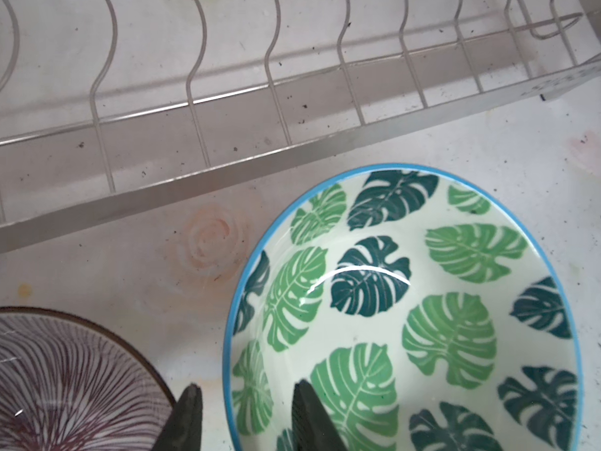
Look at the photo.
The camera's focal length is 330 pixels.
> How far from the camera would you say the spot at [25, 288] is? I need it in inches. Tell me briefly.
The spot at [25, 288] sits 5.3 inches from the camera.
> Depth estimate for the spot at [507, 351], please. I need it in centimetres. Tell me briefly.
The spot at [507, 351] is at a depth of 14.7 centimetres.
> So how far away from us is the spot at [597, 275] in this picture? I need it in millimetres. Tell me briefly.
The depth of the spot at [597, 275] is 263 millimetres.
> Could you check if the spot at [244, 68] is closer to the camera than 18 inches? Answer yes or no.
yes
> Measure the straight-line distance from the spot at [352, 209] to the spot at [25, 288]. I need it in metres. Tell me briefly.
As the crow flies, the spot at [352, 209] to the spot at [25, 288] is 0.147 metres.
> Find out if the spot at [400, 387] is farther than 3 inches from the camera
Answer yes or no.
yes
